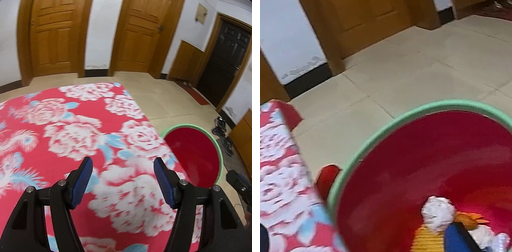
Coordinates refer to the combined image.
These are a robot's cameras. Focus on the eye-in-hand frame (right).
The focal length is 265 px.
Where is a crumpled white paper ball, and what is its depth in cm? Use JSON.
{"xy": [438, 212], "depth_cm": 41.2}
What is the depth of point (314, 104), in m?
1.646
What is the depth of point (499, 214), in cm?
39.6
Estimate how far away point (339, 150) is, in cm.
123.0
